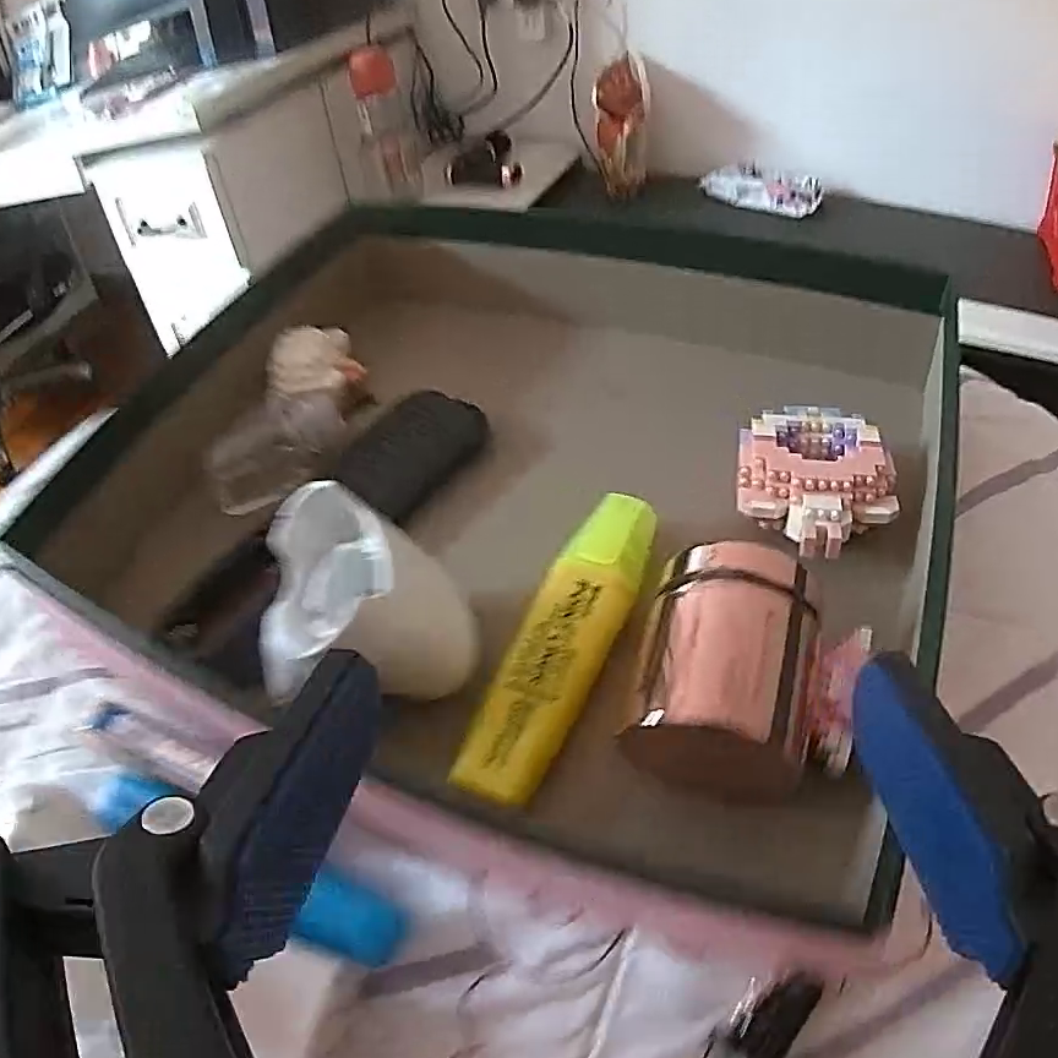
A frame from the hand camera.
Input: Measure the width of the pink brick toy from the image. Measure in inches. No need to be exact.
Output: 2
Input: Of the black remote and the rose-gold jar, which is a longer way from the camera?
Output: black remote
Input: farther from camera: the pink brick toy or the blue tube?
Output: pink brick toy
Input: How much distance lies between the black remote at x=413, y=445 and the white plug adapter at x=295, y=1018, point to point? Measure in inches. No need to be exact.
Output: 8
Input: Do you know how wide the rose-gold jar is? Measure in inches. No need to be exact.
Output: 2
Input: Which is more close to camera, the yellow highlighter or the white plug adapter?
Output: white plug adapter
